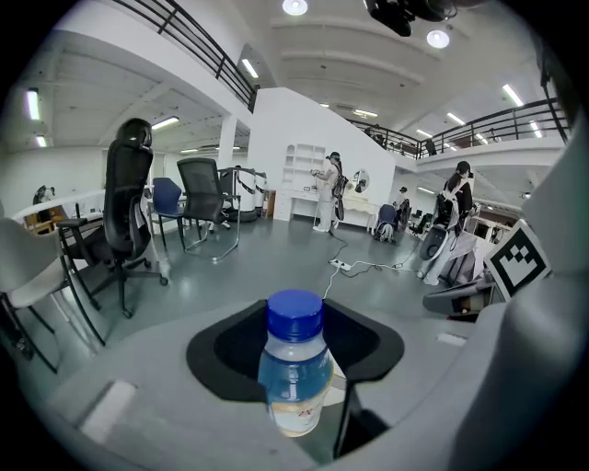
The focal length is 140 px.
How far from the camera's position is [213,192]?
46.63 inches

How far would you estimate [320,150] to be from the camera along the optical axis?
10.362 feet

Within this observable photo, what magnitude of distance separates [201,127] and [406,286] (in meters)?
6.142

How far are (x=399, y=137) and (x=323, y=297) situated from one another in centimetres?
674.7

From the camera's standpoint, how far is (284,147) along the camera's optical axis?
128.36 inches

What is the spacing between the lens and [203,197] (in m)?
1.224

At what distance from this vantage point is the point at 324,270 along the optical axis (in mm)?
1442

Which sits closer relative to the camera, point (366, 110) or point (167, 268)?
point (167, 268)

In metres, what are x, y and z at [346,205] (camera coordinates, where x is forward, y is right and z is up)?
(3.157, 1.277, 0.623)

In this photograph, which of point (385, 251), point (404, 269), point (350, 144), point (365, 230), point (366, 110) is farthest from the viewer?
point (366, 110)

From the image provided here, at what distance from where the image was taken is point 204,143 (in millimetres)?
4937

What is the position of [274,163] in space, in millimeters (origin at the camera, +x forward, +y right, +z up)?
(3404, -471, 1792)

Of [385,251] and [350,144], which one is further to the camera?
[350,144]

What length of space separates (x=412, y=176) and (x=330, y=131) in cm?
496.8

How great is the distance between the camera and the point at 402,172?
500.7 cm

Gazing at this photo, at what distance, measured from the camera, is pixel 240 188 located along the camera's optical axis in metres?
2.503

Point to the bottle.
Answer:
(297, 373)

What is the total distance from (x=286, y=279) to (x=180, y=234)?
49.31 inches
